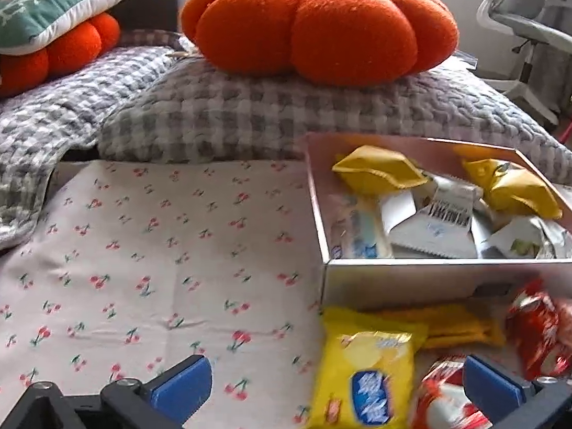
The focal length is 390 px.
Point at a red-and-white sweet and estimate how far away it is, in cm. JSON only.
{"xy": [445, 408], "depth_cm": 19.2}
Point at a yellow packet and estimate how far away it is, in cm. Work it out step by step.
Location: (367, 387)
Opposite edges: (317, 376), (412, 391)
Size in pixels = sqrt((412 - 317)^2 + (391 - 376)^2) = 96 px
Actual size: about 5.4 cm
Distance from the camera = focal length * actual size / size in pixels = 390 * 5.4 / 96 = 21.9 cm
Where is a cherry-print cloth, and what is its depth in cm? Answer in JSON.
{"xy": [131, 278], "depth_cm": 27.4}
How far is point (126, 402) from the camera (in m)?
0.08
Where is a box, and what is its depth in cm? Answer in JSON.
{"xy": [466, 272], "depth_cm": 25.5}
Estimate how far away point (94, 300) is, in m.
0.25
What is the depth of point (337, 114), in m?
0.41
